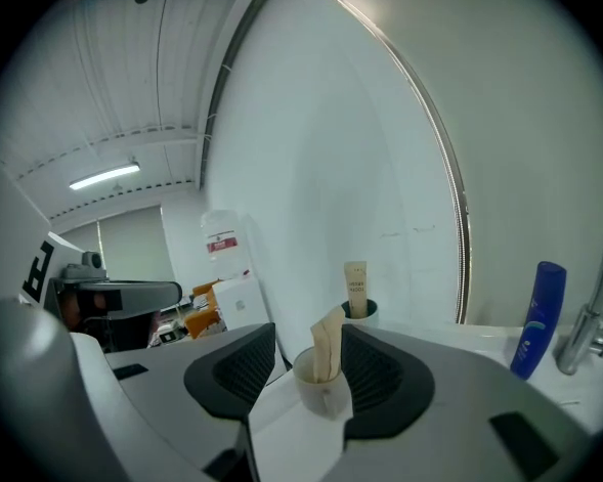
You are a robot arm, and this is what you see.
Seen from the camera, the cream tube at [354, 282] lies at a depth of 11.5in.
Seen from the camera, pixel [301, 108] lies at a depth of 16.5in.
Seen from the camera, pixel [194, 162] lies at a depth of 94.8in.
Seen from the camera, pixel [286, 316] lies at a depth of 31.9in.
